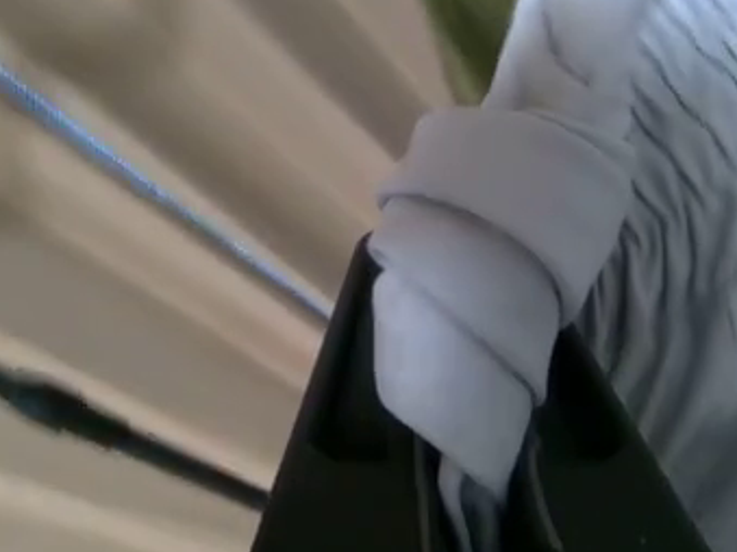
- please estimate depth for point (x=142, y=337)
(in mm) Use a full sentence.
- Relative to the camera, point (x=142, y=337) sits at a depth of 790mm.
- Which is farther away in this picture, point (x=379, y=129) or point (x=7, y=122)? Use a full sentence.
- Comparing point (x=379, y=129) with point (x=7, y=122), the object at greater depth is point (x=379, y=129).
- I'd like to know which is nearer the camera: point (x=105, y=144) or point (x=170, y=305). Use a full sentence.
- Of point (x=105, y=144) and point (x=170, y=305), nearest the camera position is point (x=105, y=144).
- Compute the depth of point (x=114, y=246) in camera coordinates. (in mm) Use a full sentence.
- The distance from the camera to point (x=114, y=246) is 745mm.
